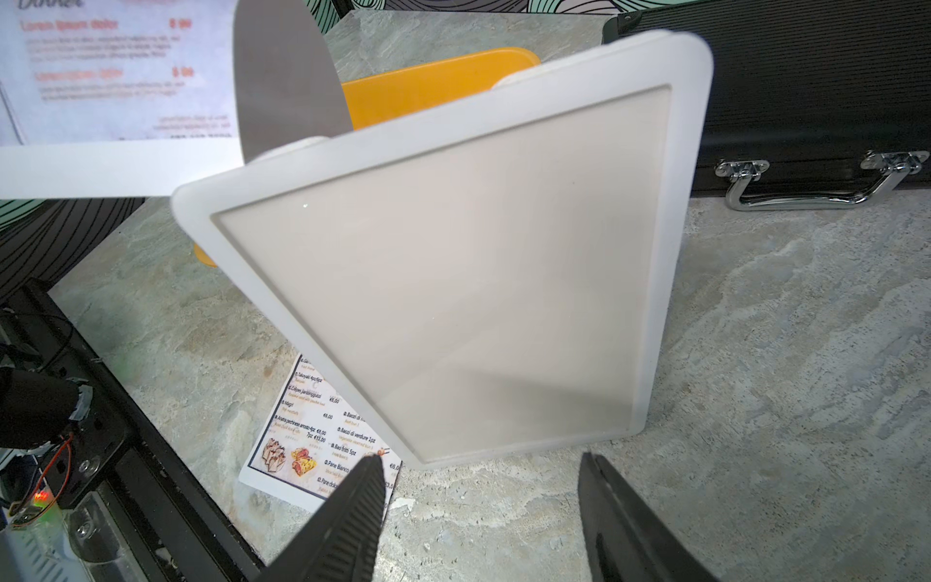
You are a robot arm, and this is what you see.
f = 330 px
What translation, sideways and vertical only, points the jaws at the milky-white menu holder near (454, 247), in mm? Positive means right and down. [-8, -47]
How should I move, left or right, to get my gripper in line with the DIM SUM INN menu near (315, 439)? left
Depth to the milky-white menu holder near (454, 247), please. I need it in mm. 118
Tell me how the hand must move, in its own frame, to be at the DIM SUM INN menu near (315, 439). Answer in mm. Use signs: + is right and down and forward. [-133, 140, 128]
